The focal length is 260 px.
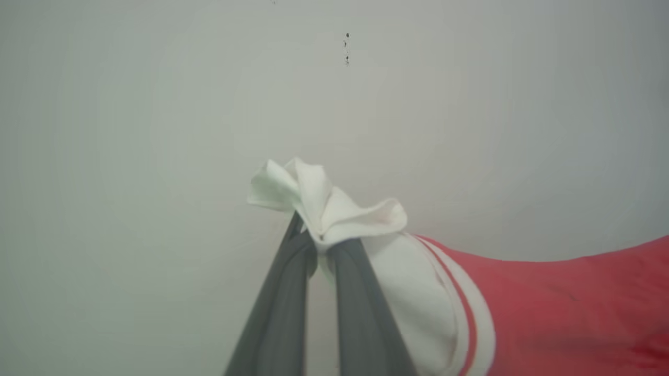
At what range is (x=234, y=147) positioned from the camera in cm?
34.5

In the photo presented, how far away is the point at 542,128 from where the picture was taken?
431 mm

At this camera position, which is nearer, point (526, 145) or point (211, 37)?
point (211, 37)

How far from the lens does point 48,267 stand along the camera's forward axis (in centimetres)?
35.3

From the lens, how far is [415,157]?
37.9 cm

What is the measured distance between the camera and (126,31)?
1.023 ft

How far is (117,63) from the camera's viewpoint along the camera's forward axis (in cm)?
31.7

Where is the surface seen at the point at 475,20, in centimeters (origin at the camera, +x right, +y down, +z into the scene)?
(22.6, -25.2, 39.9)

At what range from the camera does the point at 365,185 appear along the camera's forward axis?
37.8 centimetres

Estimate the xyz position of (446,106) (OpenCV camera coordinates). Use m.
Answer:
(0.168, -0.107, 0.379)

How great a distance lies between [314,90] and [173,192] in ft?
0.776

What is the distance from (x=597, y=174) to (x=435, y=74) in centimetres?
40.8

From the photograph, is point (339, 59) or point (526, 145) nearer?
point (339, 59)

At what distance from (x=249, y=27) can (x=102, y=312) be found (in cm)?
48.6

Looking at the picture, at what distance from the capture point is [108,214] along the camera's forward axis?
1.122ft

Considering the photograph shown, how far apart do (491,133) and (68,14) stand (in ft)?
2.007

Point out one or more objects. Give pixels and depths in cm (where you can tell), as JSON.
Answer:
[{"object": "bunched white sleeve", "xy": [326, 201]}, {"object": "pale wall", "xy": [157, 130], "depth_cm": 32.8}]

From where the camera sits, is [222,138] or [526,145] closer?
[222,138]
